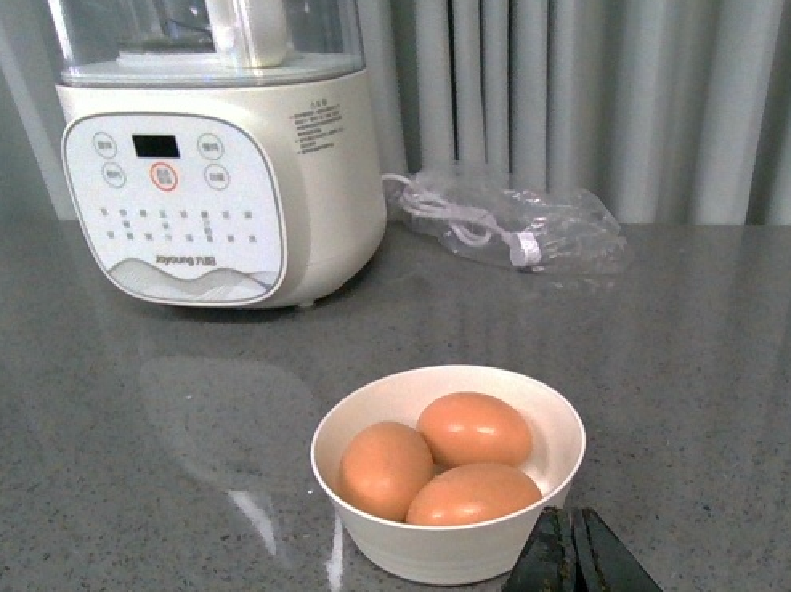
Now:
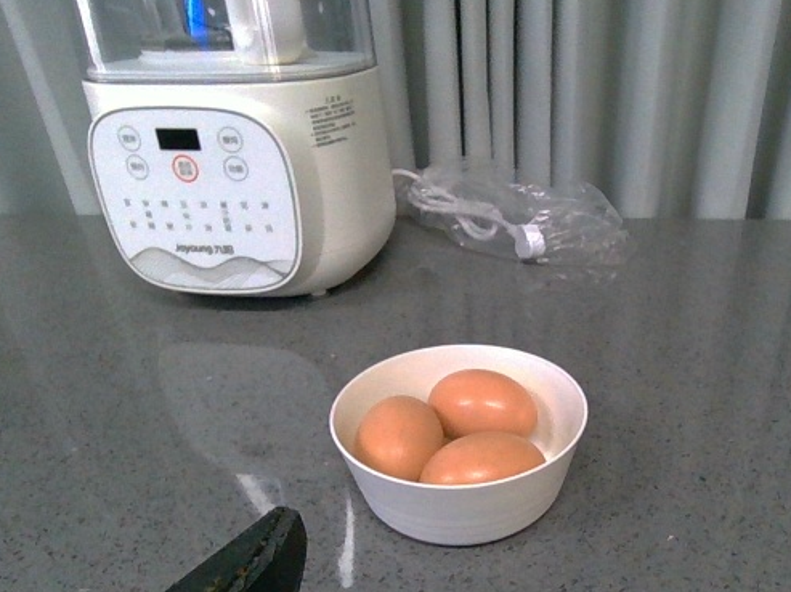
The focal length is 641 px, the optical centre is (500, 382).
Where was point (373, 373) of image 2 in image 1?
[358, 396]
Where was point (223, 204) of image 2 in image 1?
[204, 214]
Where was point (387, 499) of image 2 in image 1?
[372, 538]
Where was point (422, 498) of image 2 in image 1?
[409, 538]
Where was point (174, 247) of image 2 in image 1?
[153, 258]
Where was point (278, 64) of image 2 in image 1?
[261, 68]
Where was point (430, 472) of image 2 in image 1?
[418, 509]
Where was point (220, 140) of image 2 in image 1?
[200, 147]
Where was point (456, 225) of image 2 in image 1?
[449, 232]
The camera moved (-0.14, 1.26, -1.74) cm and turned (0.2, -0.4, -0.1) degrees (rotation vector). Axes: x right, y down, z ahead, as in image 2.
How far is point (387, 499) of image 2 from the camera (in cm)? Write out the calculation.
Same point in image 1: (372, 538)
Lens distortion: small
Corrected for the turn = (372, 538) rotated by (-0.2, 0.4, 0.1) degrees = (376, 540)
Shift in y = 540 - 499 = 41 px
Pixels from centre = 540 - 382 = 158 px
Depth = (focal length * move down - pixels from centre * move ahead) / shift = (641 * 1.26 - 158 * (-1.74)) / 41 = (807.66 - (-274.92)) / 41 = 1082.58 / 41 = 26.4 cm
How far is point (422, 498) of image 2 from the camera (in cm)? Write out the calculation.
Same point in image 1: (409, 538)
Lens distortion: small
Corrected for the turn = (409, 538) rotated by (-0.2, 0.4, 0.1) degrees = (413, 540)
Shift in y = 540 - 498 = 42 px
Pixels from centre = 540 - 382 = 158 px
Depth = (focal length * move down - pixels from centre * move ahead) / shift = (641 * 1.26 - 158 * (-1.74)) / 42 = (807.66 - (-274.92)) / 42 = 1082.58 / 42 = 25.8 cm
